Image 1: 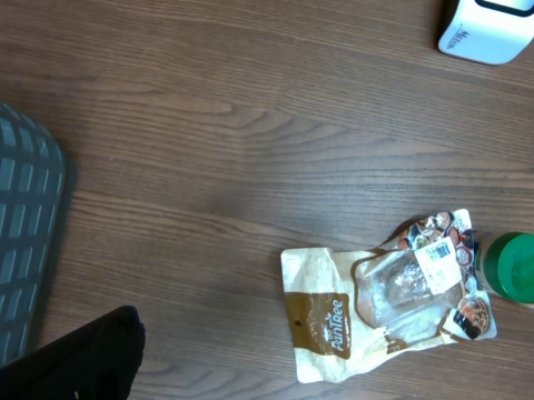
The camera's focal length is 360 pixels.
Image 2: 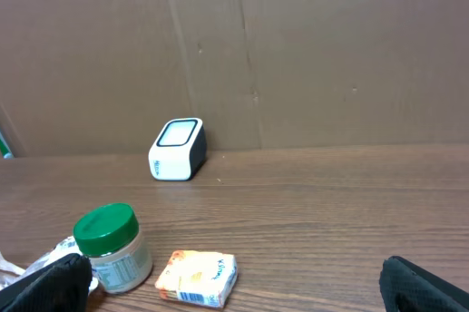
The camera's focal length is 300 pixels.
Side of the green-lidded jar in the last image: left.
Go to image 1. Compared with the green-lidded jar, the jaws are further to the left in the image.
